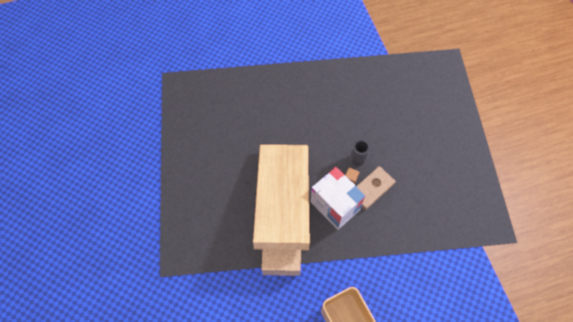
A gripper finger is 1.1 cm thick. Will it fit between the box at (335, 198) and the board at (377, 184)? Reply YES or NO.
NO
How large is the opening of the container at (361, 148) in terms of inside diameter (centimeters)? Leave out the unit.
2.5
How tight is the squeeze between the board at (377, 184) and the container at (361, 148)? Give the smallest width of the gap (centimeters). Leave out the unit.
2.7
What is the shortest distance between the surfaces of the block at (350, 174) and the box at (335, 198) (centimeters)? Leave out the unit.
1.9
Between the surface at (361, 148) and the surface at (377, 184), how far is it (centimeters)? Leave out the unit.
7.7
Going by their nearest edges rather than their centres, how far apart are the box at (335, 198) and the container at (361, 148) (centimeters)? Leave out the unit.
5.6
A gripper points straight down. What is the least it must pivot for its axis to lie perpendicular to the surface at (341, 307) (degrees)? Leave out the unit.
0
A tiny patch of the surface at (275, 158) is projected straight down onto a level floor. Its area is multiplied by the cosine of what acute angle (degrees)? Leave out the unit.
16
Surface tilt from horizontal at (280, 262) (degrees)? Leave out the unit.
0
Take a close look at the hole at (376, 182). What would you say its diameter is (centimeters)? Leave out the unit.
1.9
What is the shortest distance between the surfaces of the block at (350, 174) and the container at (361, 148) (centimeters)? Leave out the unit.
1.8
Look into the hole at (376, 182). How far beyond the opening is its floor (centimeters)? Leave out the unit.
1.1
